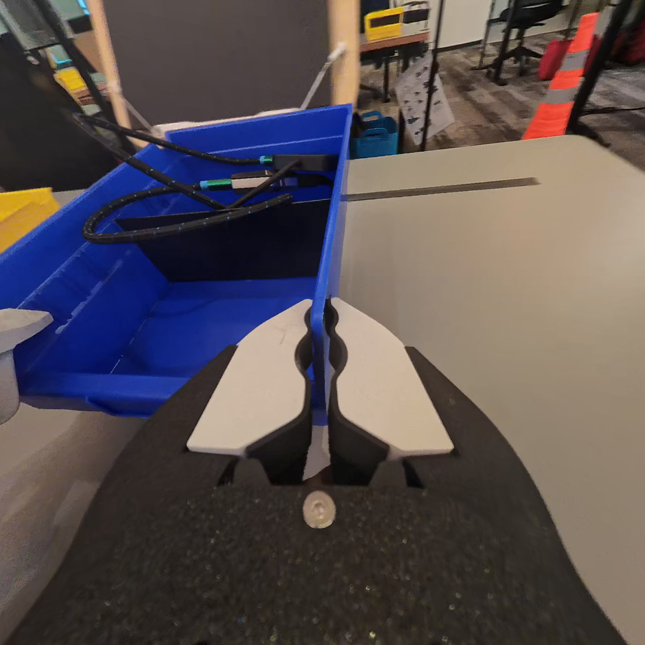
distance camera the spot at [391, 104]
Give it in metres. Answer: 3.160 metres
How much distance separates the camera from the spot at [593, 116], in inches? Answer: 86.5 inches
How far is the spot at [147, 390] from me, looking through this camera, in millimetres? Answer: 145 millimetres
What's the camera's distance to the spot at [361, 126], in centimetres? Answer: 195.1 centimetres
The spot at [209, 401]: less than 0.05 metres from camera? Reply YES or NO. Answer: NO
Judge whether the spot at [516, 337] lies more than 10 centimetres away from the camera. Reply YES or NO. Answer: YES
